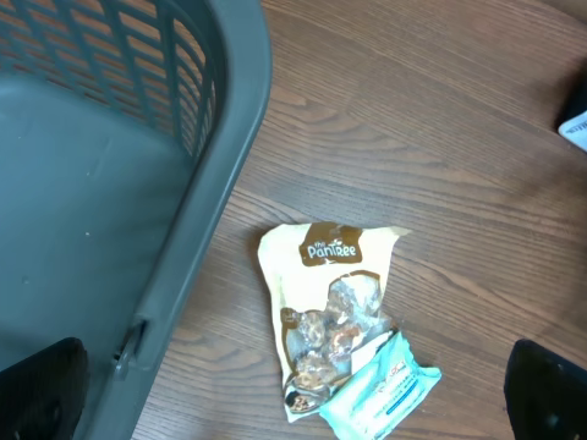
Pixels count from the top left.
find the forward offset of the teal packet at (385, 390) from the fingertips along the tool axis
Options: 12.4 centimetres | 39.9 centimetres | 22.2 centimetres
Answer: 22.2 centimetres
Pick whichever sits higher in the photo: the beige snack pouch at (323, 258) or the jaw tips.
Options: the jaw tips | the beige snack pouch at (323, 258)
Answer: the beige snack pouch at (323, 258)
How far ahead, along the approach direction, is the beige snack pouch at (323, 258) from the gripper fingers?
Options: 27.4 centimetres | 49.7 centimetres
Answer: 27.4 centimetres
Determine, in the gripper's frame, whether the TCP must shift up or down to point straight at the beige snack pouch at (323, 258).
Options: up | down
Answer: down
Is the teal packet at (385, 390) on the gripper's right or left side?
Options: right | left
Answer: right
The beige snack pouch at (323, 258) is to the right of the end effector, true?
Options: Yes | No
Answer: Yes
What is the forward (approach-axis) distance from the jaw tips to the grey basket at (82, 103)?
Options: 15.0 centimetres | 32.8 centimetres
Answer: 32.8 centimetres
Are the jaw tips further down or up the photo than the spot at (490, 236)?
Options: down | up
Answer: down
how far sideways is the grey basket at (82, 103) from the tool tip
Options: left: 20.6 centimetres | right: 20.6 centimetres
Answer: left: 20.6 centimetres
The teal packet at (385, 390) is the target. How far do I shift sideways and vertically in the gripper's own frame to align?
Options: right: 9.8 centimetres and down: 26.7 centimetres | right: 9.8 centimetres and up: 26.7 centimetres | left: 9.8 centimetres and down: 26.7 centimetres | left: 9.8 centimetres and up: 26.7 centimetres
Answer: right: 9.8 centimetres and down: 26.7 centimetres
